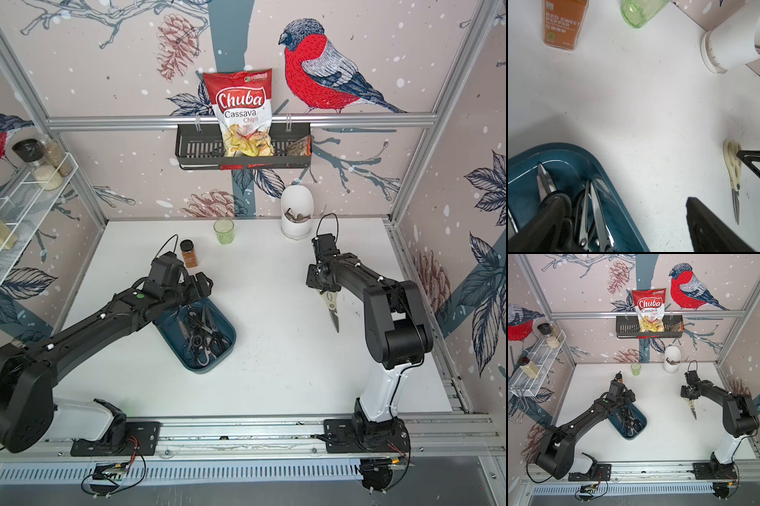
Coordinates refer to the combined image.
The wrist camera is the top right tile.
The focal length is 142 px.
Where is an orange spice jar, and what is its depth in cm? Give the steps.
Location: (561, 23)
Edges: (542, 25), (582, 25)
Size in pixels = 582 - 542 = 40 px
Actual size ≈ 4.5 cm
Depth = focal length · actual size / size in pixels = 142 · 4.5 / 40 = 16.0 cm
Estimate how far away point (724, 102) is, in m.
0.42
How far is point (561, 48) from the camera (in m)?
0.21
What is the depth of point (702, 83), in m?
0.38
